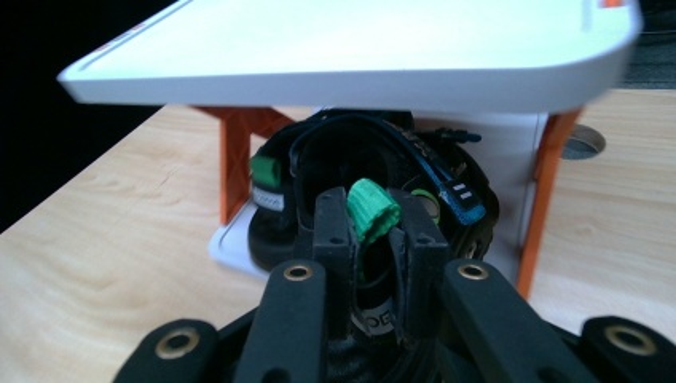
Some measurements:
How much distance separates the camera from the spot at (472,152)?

I'd say 30.2 cm.

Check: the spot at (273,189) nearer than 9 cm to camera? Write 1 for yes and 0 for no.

0

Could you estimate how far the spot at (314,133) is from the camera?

It's 17.4 cm away.

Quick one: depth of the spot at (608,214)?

24.0 cm or so.

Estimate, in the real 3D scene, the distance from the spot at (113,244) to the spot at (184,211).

The distance is about 7.4 cm.

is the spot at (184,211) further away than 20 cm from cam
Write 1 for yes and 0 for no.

1

